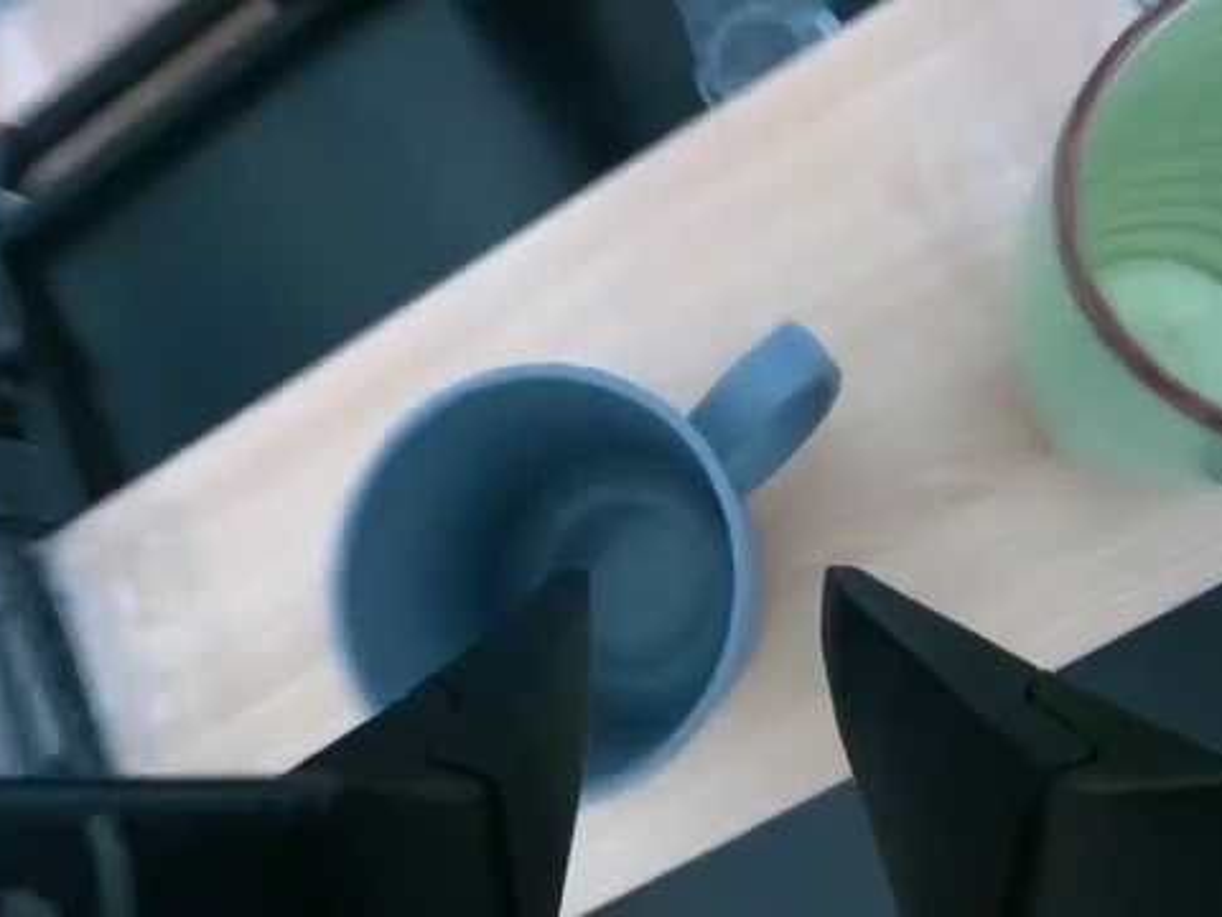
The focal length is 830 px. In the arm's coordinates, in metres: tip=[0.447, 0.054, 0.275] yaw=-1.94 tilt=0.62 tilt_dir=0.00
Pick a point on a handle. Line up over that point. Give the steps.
Handle: at (767, 403)
Where the gripper would land: (791, 635)
Offset right in the image ~ 0.004 m
Offset up in the image ~ 0.043 m
Image right, in the arm's axes = (cos(yaw), sin(yaw)) = (cos(-1.94), sin(-1.94)) = (-0.361, -0.933)
Image up, in the arm's axes = (-sin(yaw), cos(yaw)) = (0.933, -0.361)
Move = offset right * image right + offset up * image up = 0.004 * (-0.361, -0.933) + 0.043 * (0.933, -0.361) = (0.039, -0.019) m
Goal = tip + move = (0.447, 0.054) + (0.039, -0.019) = (0.486, 0.035) m
Distance to move = sqrt(0.039**2 + (-0.019)**2) = 0.043 m
Lined up before moving (within 0.02 m)? 0.043 >= 0.02, so no
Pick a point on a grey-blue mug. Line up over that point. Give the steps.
Grey-blue mug: at (546, 472)
Where the gripper would land: (791, 635)
Offset right in the image ~ -0.063 m
Offset up in the image ~ 0.044 m
Image right, in the arm's axes = (cos(yaw), sin(yaw)) = (cos(-1.94), sin(-1.94)) = (-0.361, -0.933)
Image up, in the arm's axes = (-sin(yaw), cos(yaw)) = (0.933, -0.361)
Move = offset right * image right + offset up * image up = -0.063 * (-0.361, -0.933) + 0.044 * (0.933, -0.361) = (0.064, 0.043) m
Goal = tip + move = (0.447, 0.054) + (0.064, 0.043) = (0.511, 0.097) m
Distance to move = sqrt(0.064**2 + 0.043**2) = 0.077 m
Lined up before moving (within 0.02 m)? 0.077 >= 0.02, so no
